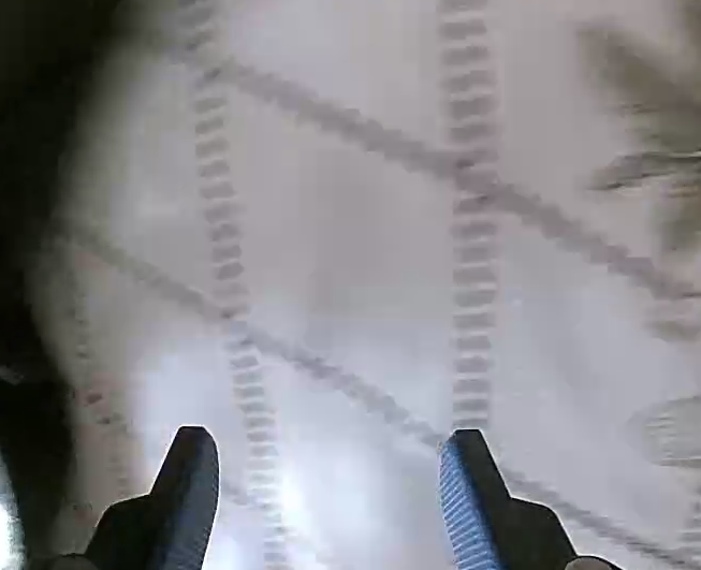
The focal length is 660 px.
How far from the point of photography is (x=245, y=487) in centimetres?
18.7

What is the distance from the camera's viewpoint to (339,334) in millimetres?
155

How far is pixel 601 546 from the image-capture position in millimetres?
150

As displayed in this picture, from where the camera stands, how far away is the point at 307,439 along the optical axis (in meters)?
0.172

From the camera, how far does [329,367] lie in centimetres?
16.0

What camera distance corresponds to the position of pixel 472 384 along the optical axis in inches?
5.86

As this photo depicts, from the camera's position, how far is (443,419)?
0.155 meters

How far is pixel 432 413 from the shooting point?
15.6 cm
